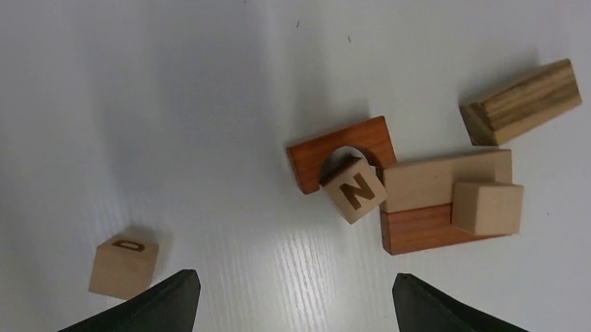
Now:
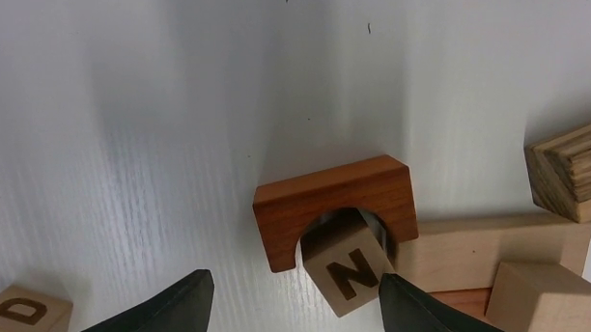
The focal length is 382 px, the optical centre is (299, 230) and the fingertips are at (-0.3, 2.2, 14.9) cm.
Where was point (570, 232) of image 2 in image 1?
[497, 158]
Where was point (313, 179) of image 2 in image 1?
[324, 133]
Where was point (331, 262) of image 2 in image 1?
[342, 184]
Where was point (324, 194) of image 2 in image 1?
[334, 136]
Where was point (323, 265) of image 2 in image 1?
[337, 186]
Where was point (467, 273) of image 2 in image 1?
[434, 193]
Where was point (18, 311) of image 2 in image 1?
[128, 245]
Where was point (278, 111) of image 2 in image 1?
[297, 92]
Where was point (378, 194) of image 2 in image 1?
[367, 135]
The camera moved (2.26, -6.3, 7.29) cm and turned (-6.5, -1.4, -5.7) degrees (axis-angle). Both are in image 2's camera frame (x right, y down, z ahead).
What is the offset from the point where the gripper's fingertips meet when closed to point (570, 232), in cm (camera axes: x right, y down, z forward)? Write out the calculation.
In image 1: (497, 158)
Lens distortion: small
With the camera's turn undone = (497, 158) rotated by (6.5, 1.4, 5.7) degrees = (523, 132)
Shift in y = 132 - 232 = -100 px
Pixels from centre = 132 - 230 = -98 px
Depth = (focal length × move down - pixels from centre × move ahead) / shift = (382 × (-6.3) - (-98) × 7.29) / (-100) = (-2406.6 - (-714.42)) / (-100) = -1692.18 / (-100) = 16.9 cm
Right of the camera = (x - centre x) × depth / focal length = (570 - 299) × 16.9 / 382 = 12.0 cm
Down from the camera = (y - centre y) × depth / focal length = (232 - 230) × 16.9 / 382 = 0.1 cm
Offset = (right, down, depth) - fingertips = (12.0, 0.1, 16.9) - (-0.3, 2.2, 14.9) = (12.3, -2.1, 2.0) cm
Would the fingertips close on that exact spot? no
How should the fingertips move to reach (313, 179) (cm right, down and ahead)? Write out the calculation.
In image 1: (324, 133)
Lens distortion: small
With the camera's turn undone = (324, 133) rotated by (6.5, 1.4, 5.7) degrees = (347, 89)
Shift in y = 89 - 179 = -90 px
Pixels from centre = 89 - 230 = -141 px
Depth = (focal length × move down - pixels from centre × move ahead) / shift = (382 × (-6.3) - (-141) × 7.29) / (-90) = (-2406.6 - (-1027.89)) / (-90) = -1378.71 / (-90) = 15.3 cm
Right of the camera = (x - centre x) × depth / focal length = (313 - 299) × 15.3 / 382 = 0.6 cm
Down from the camera = (y - centre y) × depth / focal length = (179 - 230) × 15.3 / 382 = -2.0 cm
Offset = (right, down, depth) - fingertips = (0.6, -2.0, 15.3) - (-0.3, 2.2, 14.9) = (0.9, -4.2, 0.4) cm
Would the fingertips close on that exact spot? no
